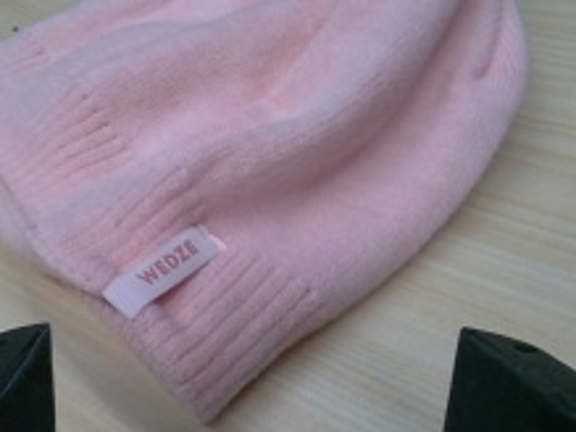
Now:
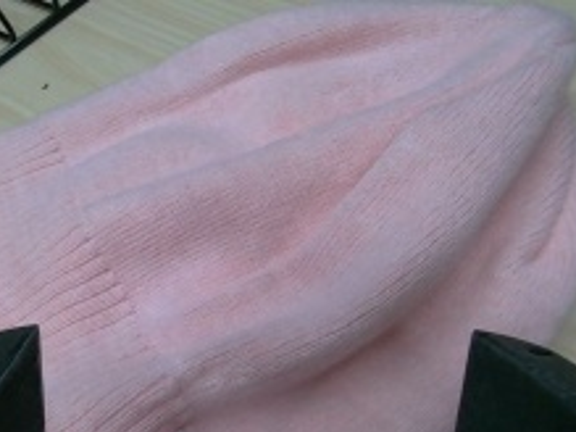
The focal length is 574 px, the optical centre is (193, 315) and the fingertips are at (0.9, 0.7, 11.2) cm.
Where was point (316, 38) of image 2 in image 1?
out of view
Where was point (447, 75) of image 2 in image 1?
out of view
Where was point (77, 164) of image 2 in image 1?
[61, 58]
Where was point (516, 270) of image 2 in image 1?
[469, 82]
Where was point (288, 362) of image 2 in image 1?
[285, 151]
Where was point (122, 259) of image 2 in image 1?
[119, 113]
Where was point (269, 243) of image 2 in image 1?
[251, 90]
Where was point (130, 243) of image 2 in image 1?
[126, 97]
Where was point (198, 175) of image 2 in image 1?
[183, 34]
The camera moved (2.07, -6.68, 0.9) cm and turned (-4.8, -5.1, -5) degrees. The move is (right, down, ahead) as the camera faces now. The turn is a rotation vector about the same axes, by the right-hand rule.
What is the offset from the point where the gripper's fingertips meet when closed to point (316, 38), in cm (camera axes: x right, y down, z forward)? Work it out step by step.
Same point in image 1: out of view, so can't triangulate
Depth by eye: about 20.4 cm
Right of the camera = (x - centre x) * depth / focal length = (316 - 193) * 20.4 / 574 = 4.4 cm
Down from the camera = (y - centre y) * depth / focal length = (38 - 315) * 20.4 / 574 = -9.8 cm
From the fingertips = (right, down, depth) - fingertips = (4.4, -9.8, 20.4) - (0.9, 0.7, 11.2) = (3.5, -10.5, 9.2) cm
Would closing now pinch that exact spot? no
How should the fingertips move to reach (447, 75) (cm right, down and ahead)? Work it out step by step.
Same point in image 1: out of view, so can't triangulate
Depth by eye: about 17.6 cm
Right of the camera = (x - centre x) * depth / focal length = (447 - 193) * 17.6 / 574 = 7.8 cm
Down from the camera = (y - centre y) * depth / focal length = (75 - 315) * 17.6 / 574 = -7.4 cm
From the fingertips = (right, down, depth) - fingertips = (7.8, -7.4, 17.6) - (0.9, 0.7, 11.2) = (6.9, -8.1, 6.4) cm
Would closing now pinch that exact spot? no
